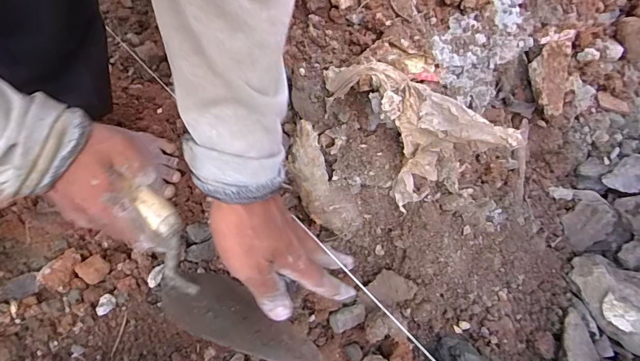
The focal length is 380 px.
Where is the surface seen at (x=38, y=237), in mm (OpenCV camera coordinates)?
(-357, 72, 475)

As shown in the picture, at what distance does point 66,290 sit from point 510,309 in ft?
1.710

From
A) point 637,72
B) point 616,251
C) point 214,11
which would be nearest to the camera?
point 214,11

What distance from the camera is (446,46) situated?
0.462 meters

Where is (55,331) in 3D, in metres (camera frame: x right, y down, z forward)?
(-0.285, 0.162, 0.403)

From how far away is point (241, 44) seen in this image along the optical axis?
0.748 feet

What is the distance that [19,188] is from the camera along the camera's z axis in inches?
11.06

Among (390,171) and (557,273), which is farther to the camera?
(557,273)

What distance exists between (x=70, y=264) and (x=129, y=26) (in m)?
0.458

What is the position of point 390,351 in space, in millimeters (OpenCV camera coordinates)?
(78, 188, 411)

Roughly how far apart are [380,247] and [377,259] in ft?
0.050

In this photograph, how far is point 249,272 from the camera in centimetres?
27.0

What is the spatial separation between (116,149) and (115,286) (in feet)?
0.701

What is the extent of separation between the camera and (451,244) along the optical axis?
0.470m

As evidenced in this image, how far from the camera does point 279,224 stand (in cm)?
29.5

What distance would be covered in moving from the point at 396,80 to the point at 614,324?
0.388m

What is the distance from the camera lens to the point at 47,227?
484 mm

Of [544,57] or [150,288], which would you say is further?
[544,57]

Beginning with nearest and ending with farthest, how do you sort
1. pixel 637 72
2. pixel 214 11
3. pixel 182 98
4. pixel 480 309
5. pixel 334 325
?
pixel 214 11, pixel 182 98, pixel 334 325, pixel 480 309, pixel 637 72

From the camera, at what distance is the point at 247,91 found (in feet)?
0.776

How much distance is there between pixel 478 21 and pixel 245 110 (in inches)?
14.31

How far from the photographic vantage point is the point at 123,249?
46.5 cm

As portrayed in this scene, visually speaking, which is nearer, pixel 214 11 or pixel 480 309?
pixel 214 11
